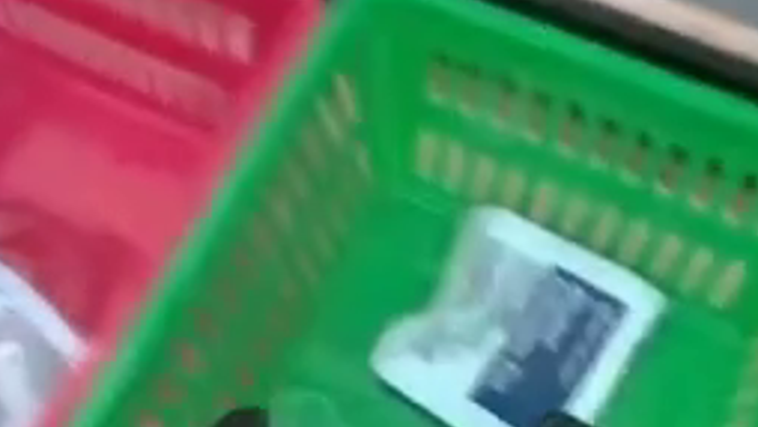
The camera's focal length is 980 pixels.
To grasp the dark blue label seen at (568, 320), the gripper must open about 19mm.
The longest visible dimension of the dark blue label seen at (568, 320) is 35mm.
